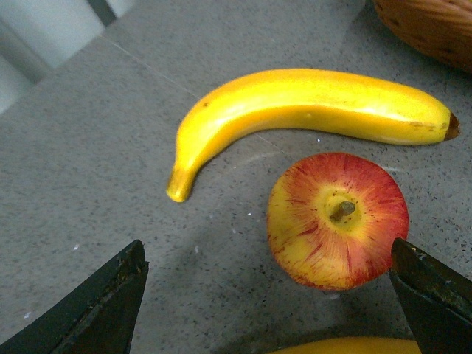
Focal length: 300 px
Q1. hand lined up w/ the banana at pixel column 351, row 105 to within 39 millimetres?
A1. No.

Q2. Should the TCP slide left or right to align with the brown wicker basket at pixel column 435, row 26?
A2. Right.

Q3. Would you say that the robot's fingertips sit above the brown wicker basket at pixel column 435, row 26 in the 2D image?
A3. No.

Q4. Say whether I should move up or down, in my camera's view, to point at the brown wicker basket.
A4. Up.

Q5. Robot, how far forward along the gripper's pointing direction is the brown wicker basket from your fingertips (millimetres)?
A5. ~132 millimetres.

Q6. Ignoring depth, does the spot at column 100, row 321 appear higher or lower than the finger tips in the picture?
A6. Lower.

